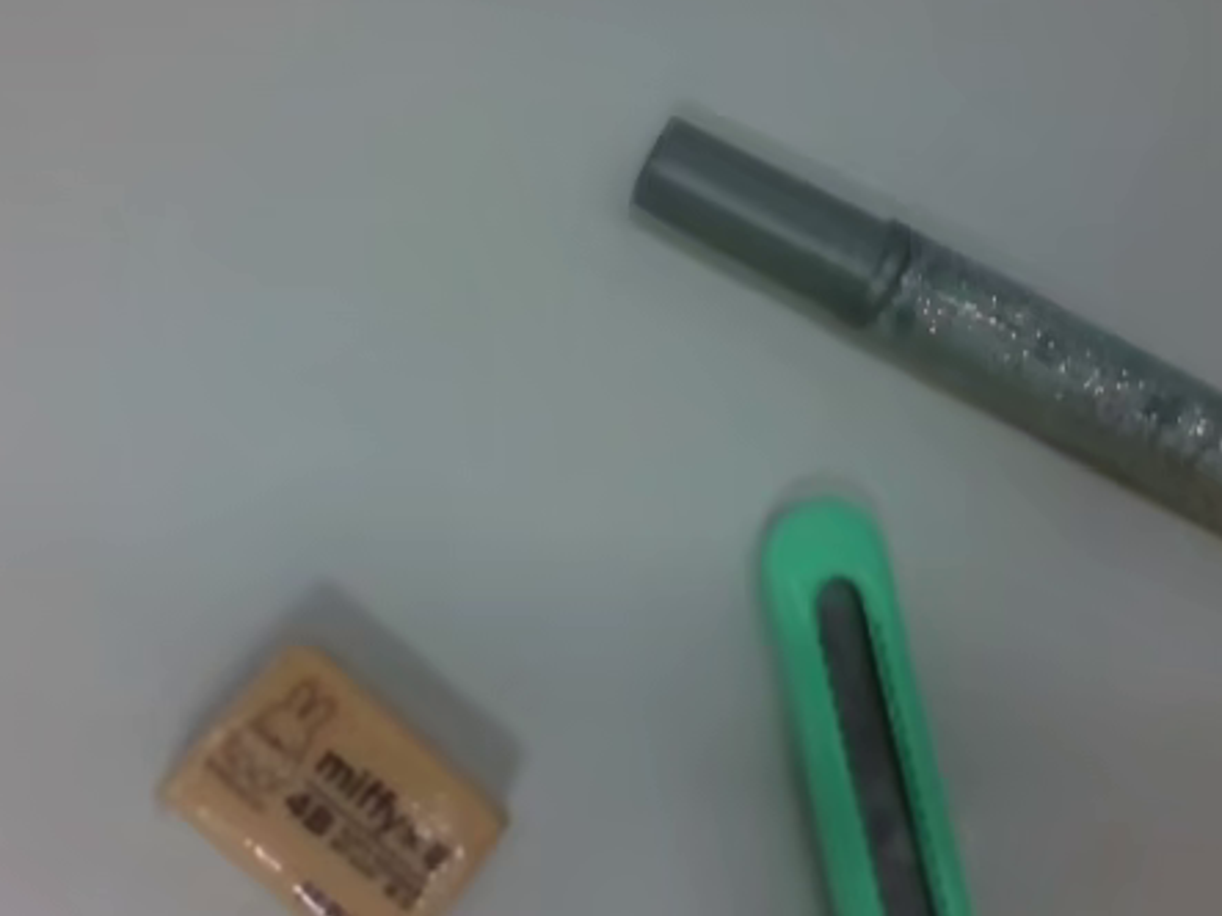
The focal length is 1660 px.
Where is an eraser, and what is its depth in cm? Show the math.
Pixel: (307, 782)
Opposite edges: (226, 711), (448, 902)
Size in the image = sqrt((448 - 226)^2 + (902 - 711)^2) = 293 px
Real size: about 3.1 cm
Distance = focal length * real size / size in the image = 1660 * 3.1 / 293 = 17.6 cm
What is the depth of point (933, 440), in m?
0.210
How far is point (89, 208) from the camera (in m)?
0.192
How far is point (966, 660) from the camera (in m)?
0.206
